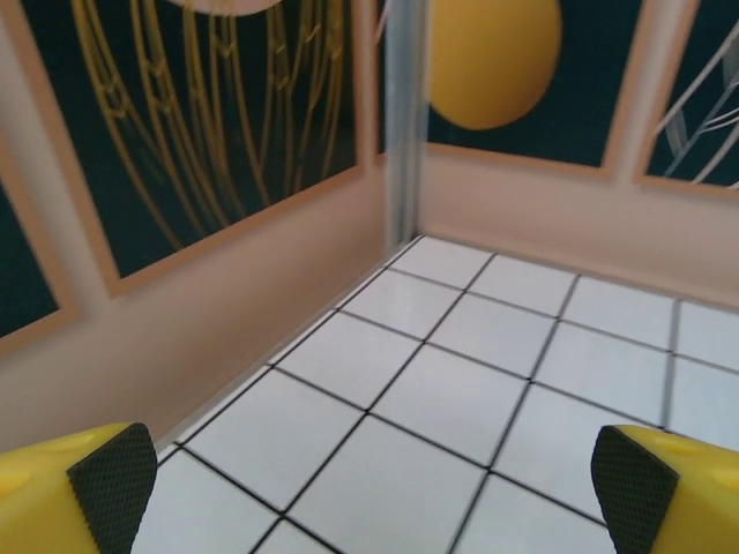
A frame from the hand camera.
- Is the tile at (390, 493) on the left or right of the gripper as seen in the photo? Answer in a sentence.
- That's right.
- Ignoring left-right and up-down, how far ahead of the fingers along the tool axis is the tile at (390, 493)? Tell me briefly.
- 136 mm from the fingertips.
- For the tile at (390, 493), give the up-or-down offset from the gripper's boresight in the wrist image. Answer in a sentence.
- I'd say 186 mm down.
